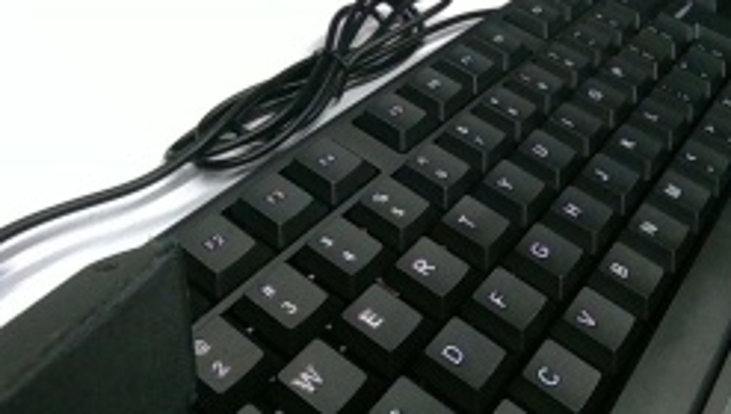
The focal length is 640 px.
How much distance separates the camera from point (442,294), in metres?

0.146 meters

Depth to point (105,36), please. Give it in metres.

0.245 meters

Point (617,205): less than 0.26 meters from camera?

yes

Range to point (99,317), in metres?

0.076 meters

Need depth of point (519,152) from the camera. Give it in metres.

0.181 meters

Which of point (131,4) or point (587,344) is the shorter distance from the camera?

point (587,344)

